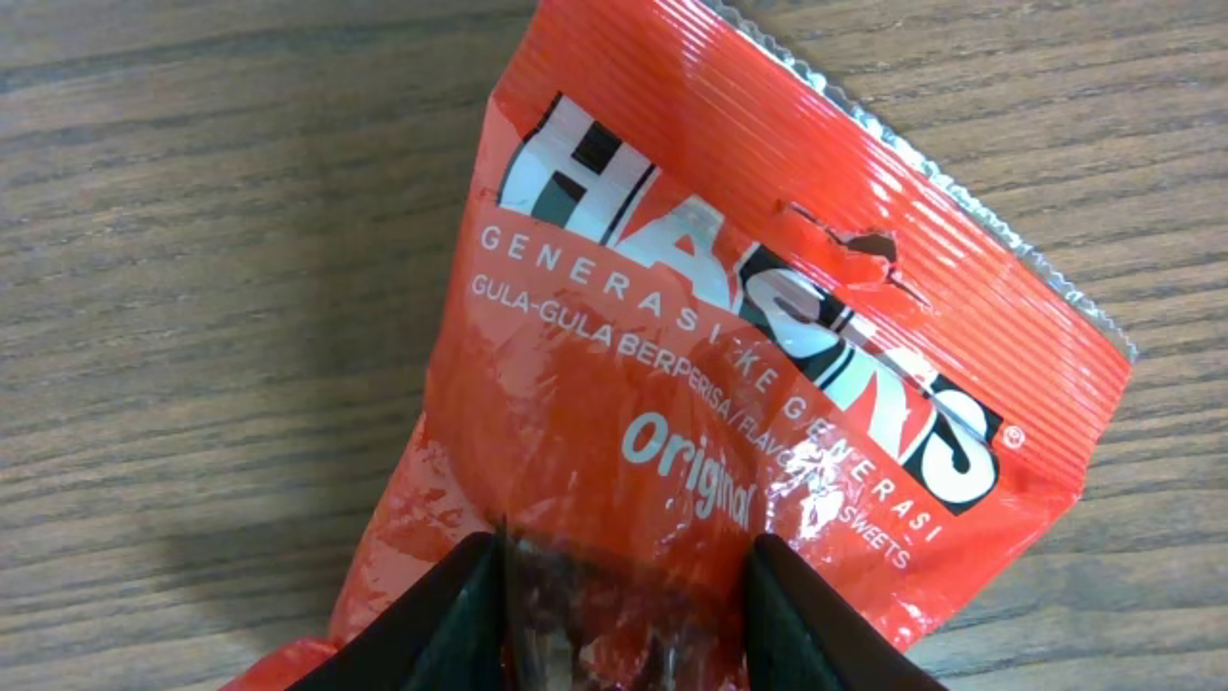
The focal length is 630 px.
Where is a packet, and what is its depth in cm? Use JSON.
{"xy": [764, 346], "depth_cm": 9.2}
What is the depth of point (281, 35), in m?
0.107
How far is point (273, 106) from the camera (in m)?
0.108
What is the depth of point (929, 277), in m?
0.104
